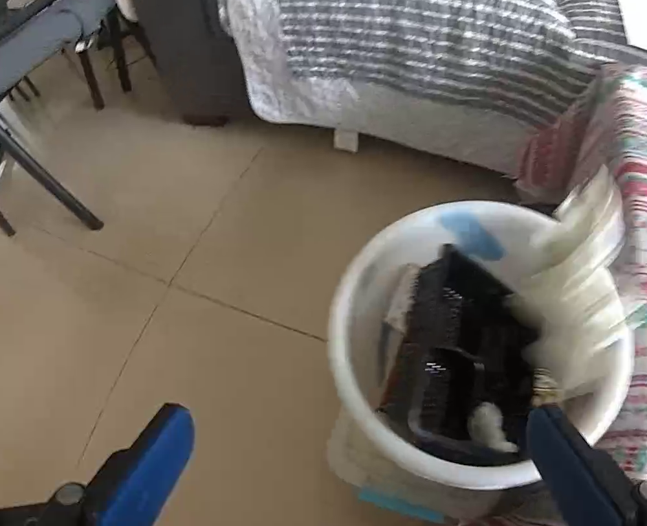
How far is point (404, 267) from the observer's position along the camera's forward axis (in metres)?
0.282

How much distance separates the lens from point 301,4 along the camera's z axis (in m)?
0.504

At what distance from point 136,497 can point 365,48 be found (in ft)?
1.953

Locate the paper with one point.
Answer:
(577,278)

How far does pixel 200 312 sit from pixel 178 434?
538 mm

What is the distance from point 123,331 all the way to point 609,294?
67.0 centimetres

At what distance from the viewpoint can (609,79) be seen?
334mm

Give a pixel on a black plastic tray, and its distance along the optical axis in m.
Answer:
(460, 343), 0.239 m

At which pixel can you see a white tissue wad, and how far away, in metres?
[490, 424], 0.205 metres

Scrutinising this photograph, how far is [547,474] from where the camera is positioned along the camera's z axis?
7.9cm

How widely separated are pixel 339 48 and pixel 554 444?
597 millimetres

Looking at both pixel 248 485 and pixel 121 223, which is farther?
pixel 121 223

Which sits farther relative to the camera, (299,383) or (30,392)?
(30,392)

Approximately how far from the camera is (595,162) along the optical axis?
337mm

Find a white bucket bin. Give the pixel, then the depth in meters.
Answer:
(350, 356), 0.222 meters

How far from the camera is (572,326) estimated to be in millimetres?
201

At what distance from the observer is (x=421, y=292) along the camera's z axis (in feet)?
0.738

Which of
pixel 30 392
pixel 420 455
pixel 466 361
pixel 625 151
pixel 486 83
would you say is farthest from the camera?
pixel 30 392

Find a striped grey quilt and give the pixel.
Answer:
(428,26)

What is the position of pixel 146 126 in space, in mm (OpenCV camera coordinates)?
(-478, -370, 953)

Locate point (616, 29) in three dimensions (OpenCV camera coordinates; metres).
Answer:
(0.353, -0.307, 0.332)

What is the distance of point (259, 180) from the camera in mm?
750
